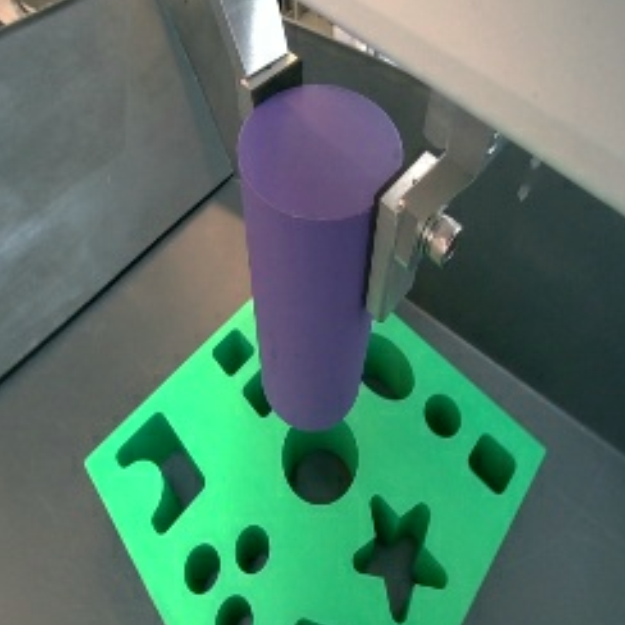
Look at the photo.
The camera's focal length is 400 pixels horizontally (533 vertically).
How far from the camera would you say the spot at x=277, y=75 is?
It's 13.2 cm away.
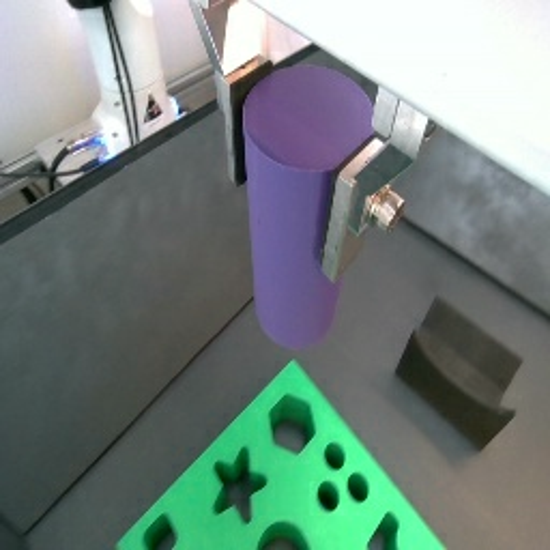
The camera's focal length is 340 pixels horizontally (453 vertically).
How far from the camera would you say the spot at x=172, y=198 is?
It's 45.1 cm away.
